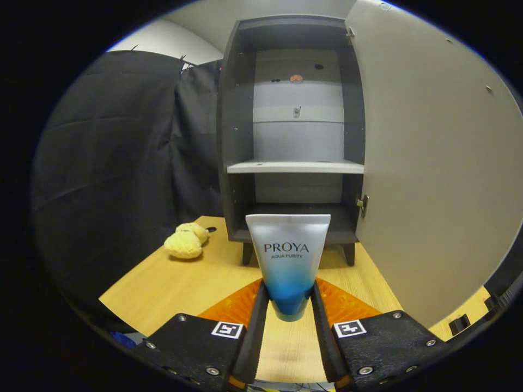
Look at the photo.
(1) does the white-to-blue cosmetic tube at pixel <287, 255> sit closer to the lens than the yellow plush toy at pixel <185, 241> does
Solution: Yes.
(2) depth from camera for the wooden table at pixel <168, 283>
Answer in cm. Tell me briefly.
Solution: The distance from the camera to the wooden table at pixel <168, 283> is 39.5 cm.
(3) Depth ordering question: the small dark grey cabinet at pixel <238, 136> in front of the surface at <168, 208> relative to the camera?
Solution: Yes.
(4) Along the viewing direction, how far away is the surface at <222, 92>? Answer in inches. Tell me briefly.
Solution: From the viewpoint of this photo, the surface at <222, 92> is 13.5 in away.
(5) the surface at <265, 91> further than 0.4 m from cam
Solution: Yes.
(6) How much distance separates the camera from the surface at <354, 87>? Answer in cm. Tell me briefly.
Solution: From where the picture was taken, the surface at <354, 87> is about 36.1 cm away.
